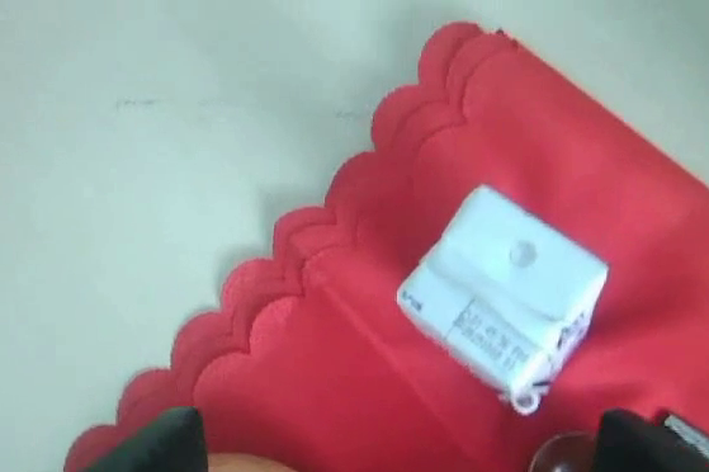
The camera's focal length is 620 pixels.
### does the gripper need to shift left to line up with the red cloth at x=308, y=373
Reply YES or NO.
YES

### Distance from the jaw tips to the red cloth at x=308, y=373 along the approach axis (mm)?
around 154 mm

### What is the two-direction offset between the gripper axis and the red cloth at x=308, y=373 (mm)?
left 39 mm, down 69 mm

